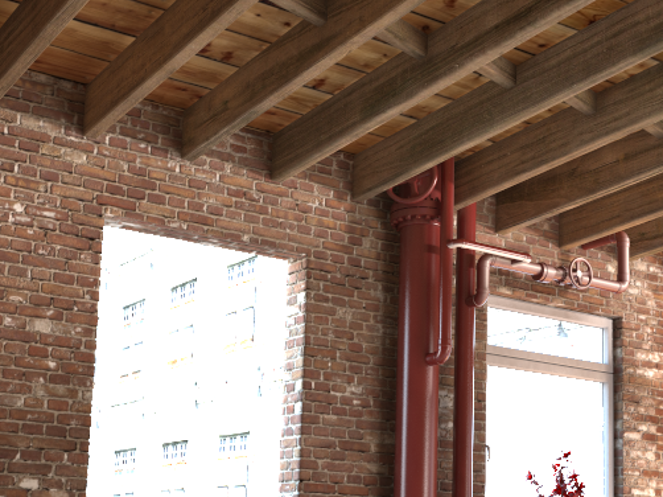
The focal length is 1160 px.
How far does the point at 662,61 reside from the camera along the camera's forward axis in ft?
20.1

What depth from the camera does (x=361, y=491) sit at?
686cm

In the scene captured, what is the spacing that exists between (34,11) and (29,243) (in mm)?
1249

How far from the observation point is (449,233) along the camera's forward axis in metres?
7.02

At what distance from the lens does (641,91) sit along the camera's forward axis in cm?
620

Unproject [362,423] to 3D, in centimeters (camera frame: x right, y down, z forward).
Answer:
(19, 106, 696)

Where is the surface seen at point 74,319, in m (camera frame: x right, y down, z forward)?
(-1.34, 0.37, 6.08)

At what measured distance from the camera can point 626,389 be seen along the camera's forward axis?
831cm

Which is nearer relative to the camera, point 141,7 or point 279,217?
point 141,7

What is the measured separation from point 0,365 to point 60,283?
541 mm

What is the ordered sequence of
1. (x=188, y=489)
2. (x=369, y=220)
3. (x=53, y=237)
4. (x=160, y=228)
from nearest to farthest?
(x=53, y=237) < (x=160, y=228) < (x=369, y=220) < (x=188, y=489)

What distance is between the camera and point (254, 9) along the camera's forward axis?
18.5ft

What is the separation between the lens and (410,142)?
6.85 metres

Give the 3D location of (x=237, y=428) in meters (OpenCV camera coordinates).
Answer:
(-2.36, 4.52, 28.93)

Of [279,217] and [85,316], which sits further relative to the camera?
[279,217]

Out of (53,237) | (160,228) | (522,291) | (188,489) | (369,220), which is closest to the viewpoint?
(53,237)

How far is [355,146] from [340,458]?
189 centimetres

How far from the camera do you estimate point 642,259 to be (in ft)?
28.4

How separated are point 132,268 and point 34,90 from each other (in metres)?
30.3

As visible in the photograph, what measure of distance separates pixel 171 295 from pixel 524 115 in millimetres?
28018

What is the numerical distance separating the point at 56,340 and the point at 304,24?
2020 millimetres

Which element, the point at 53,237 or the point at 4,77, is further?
the point at 53,237

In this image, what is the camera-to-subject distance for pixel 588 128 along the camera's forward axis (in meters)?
6.48
